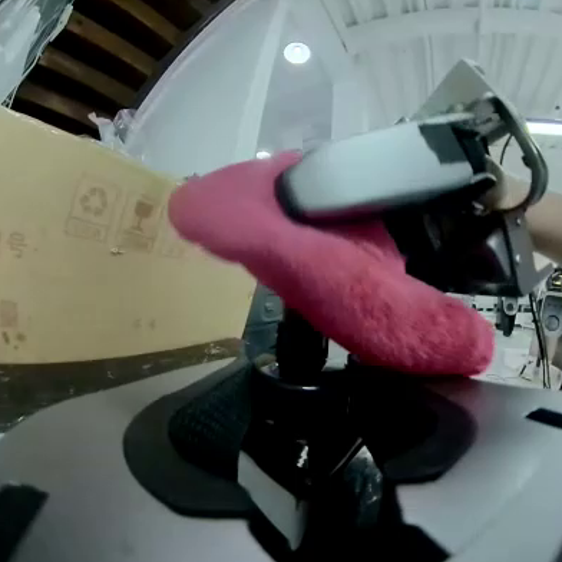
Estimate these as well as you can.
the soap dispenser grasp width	0.017 metres.
